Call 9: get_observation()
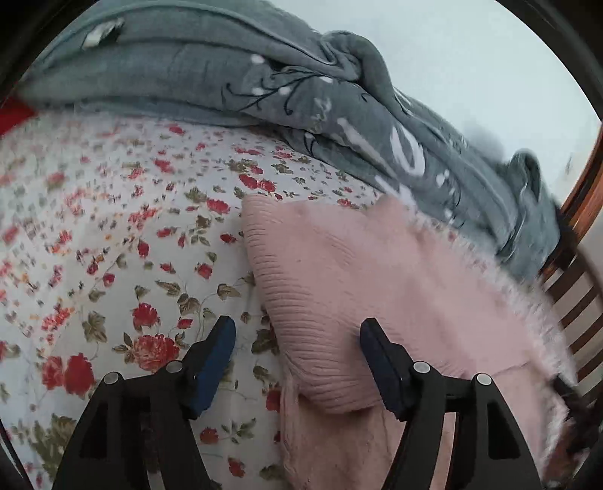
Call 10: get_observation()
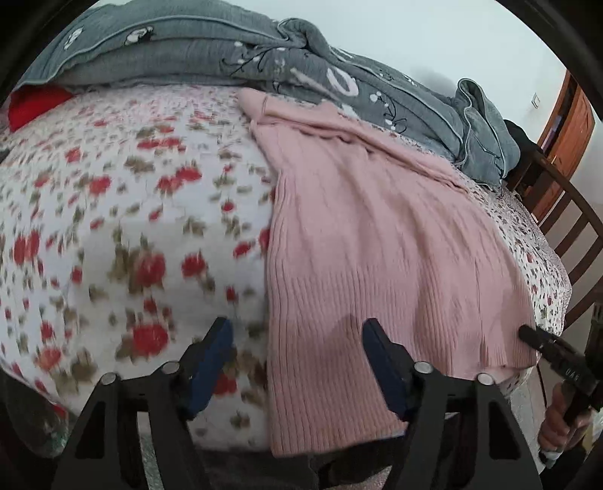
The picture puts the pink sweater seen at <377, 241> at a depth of 15.1 cm.
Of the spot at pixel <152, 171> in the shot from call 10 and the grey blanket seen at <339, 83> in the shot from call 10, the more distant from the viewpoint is the grey blanket seen at <339, 83> in the shot from call 10.
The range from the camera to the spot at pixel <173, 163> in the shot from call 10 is 14.3 cm.
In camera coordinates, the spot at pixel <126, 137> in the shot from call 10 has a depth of 15.2 cm.
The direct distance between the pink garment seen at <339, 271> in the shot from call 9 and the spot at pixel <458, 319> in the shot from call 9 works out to 14.9 cm.
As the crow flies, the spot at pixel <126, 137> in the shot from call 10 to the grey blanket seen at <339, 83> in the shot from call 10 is 48.7 cm.
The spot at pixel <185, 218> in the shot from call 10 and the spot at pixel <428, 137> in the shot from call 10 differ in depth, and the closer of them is the spot at pixel <185, 218> in the shot from call 10.
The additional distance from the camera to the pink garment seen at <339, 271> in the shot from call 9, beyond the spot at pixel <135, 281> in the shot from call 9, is 4.4 cm.
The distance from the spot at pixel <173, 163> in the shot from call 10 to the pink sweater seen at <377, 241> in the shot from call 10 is 15.7 cm.
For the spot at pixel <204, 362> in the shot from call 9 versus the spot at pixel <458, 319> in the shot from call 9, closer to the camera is the spot at pixel <204, 362> in the shot from call 9.
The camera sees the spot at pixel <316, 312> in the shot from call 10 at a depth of 11.9 cm.
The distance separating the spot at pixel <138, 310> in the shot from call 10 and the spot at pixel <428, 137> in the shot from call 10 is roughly 76.4 cm.
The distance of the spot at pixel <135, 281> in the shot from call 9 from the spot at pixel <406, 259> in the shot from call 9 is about 22.4 cm.
